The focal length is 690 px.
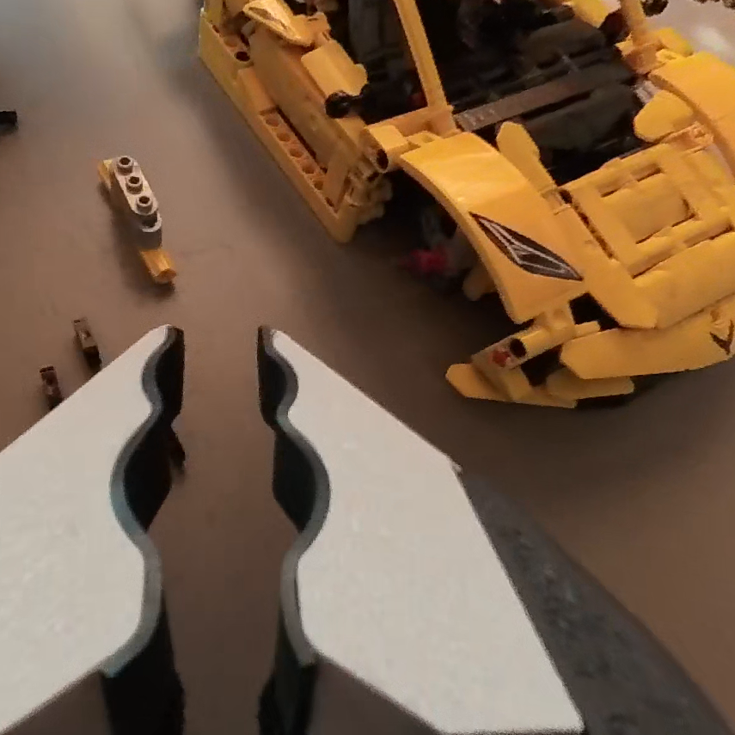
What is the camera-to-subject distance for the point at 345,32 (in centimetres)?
24.2

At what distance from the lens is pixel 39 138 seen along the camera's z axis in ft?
0.74

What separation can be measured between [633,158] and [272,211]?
107mm

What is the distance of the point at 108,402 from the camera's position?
103 mm

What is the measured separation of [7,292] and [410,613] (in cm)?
17.0

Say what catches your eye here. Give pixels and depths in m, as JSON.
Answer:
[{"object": "car", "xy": [477, 119], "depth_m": 0.212}, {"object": "grey-and-yellow connector", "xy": [137, 209], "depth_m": 0.196}]

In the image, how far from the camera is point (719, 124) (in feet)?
0.76

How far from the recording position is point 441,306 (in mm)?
231

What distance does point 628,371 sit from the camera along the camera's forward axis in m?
0.20

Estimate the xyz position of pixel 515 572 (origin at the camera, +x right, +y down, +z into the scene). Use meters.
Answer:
(0.016, 0.024, 0.083)

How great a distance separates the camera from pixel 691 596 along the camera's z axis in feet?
0.66

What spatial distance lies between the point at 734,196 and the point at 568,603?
7.08 inches

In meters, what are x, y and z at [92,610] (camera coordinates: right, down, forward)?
(-0.030, 0.026, 0.069)

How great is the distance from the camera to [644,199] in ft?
0.70
